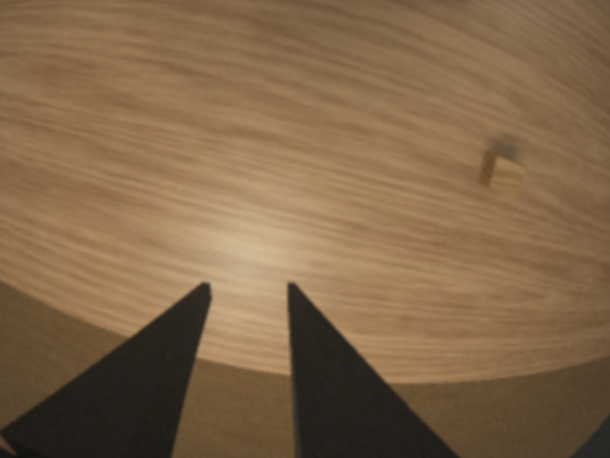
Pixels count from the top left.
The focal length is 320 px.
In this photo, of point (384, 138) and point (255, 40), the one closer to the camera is point (255, 40).
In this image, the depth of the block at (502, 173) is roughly 0.23 m.
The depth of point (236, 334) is 0.29 m.
